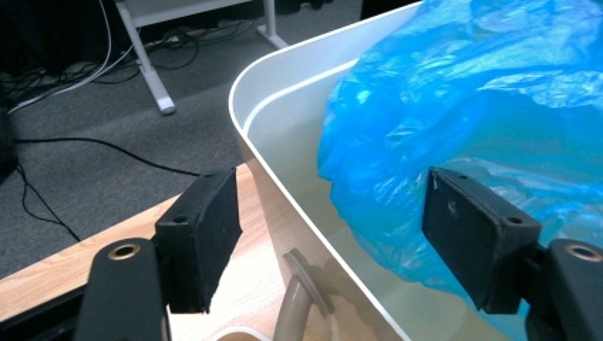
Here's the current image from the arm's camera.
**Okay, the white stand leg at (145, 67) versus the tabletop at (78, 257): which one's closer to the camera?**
the tabletop

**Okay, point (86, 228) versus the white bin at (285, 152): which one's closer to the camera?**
the white bin at (285, 152)

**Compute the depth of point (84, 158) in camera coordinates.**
128.4 cm

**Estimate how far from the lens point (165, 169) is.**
125.5 cm

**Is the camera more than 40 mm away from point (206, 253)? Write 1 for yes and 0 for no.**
1

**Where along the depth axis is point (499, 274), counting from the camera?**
6.7 cm

